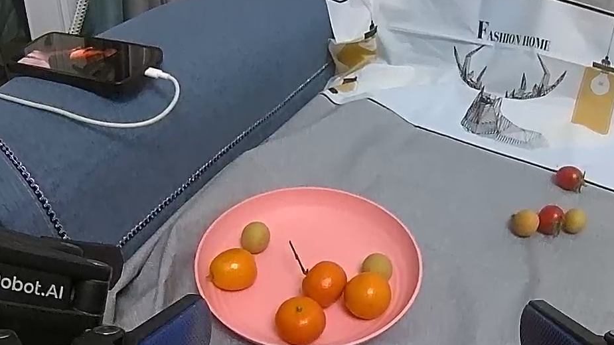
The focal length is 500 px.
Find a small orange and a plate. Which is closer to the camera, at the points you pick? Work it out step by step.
Small orange: pixel (369, 293), depth ~ 39.5 cm
Plate: pixel (339, 227), depth ~ 48.8 cm
Compare the depths: 39.5 < 48.8
Answer: small orange
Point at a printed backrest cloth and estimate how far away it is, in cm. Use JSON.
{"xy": [542, 0], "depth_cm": 67.9}
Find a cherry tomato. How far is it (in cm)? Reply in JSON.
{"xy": [568, 176], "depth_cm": 56.5}
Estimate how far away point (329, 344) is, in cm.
37.9
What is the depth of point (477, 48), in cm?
75.5
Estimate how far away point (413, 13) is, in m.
0.758
